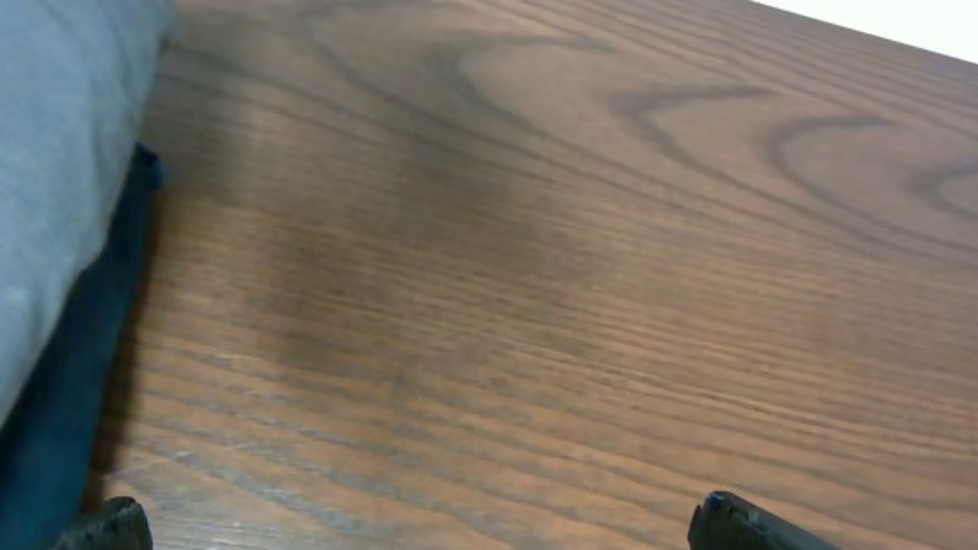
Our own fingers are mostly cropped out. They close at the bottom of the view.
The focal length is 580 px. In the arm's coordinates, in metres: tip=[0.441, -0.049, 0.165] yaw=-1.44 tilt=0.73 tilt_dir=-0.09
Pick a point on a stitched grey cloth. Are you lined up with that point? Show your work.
Stitched grey cloth: at (0, 82)
Where the gripper would land if lowered vertically: (345, 491)
Offset right in the picture ≈ -0.105 m
Offset up in the picture ≈ 0.109 m
Picture right, in the arm's axes = (cos(yaw), sin(yaw)) = (cos(-1.44), sin(-1.44)) = (0.130, -0.991)
Picture up, in the arm's axes = (-sin(yaw), cos(yaw)) = (0.991, 0.130)
Move = offset right × picture right + offset up × picture up = -0.105 × (0.130, -0.991) + 0.109 × (0.991, 0.130) = (0.094, 0.118) m
New position = tip + move = (0.441, -0.049) + (0.094, 0.118) = (0.535, 0.069) m
Distance to move = √(0.094² + 0.118²) = 0.151 m
Lined up (within 0.02 m)? 0.151 ≥ 0.02, so no
